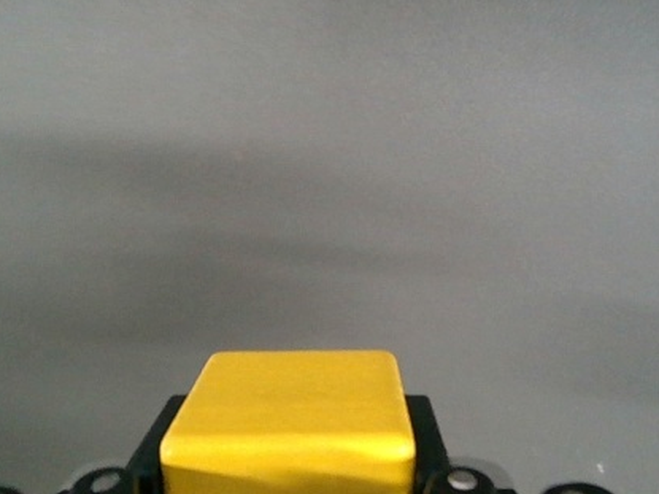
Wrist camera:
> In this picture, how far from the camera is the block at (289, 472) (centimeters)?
11.1
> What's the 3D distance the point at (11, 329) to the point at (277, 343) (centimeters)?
16.2
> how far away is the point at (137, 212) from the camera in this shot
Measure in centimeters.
34.5
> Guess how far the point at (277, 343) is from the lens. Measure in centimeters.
36.3
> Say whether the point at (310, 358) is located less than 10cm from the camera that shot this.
No
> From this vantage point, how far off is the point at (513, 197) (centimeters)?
33.0
